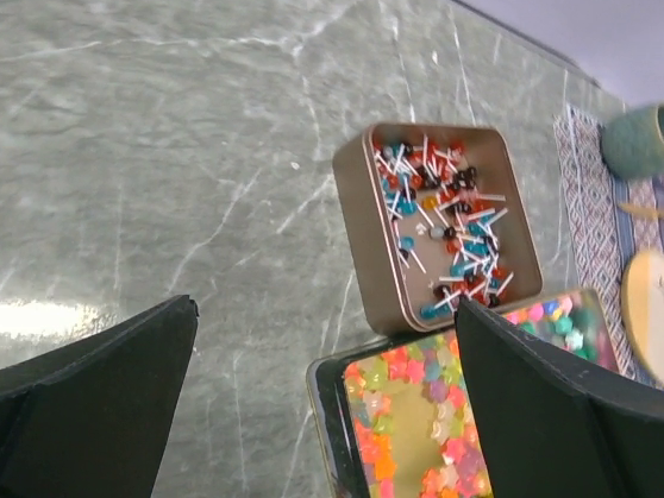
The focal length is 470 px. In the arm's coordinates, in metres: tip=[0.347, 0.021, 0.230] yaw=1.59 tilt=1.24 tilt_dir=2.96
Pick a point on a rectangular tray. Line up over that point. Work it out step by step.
Rectangular tray: at (394, 297)
Going straight down, the gripper lands at: (179, 357)
Error right in the picture ≈ 0.156 m
Error up in the picture ≈ 0.053 m
Picture right, in the arm's axes = (cos(yaw), sin(yaw)) = (cos(1.59), sin(1.59)) = (-0.019, 1.000)
Picture up, in the arm's axes = (-sin(yaw), cos(yaw)) = (-1.000, -0.019)
Move = error right × picture right + error up × picture up = 0.156 × (-0.019, 1.000) + 0.053 × (-1.000, -0.019) = (-0.056, 0.155) m
Target = tip + move = (0.347, 0.021) + (-0.056, 0.155) = (0.291, 0.176) m
Length of the move = √((-0.056)² + 0.155²) = 0.165 m
Lined up before moving (within 0.02 m)? 0.165 ≥ 0.02, so no
